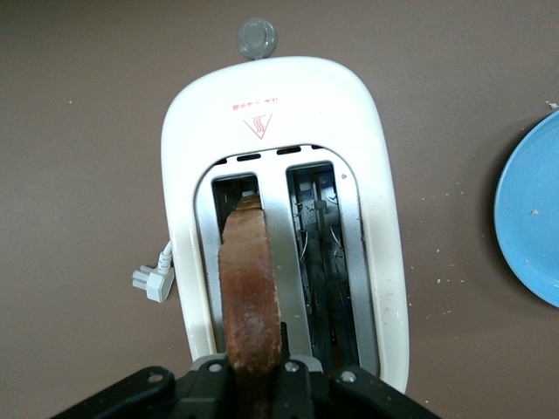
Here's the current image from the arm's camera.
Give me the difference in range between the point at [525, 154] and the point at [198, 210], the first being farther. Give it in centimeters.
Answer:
~11.8 centimeters
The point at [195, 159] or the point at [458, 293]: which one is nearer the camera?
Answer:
the point at [195, 159]
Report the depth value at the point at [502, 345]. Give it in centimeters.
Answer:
~33.5 centimeters
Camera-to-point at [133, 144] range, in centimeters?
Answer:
~34.7 centimeters
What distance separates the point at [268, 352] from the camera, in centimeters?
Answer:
~11.6 centimeters
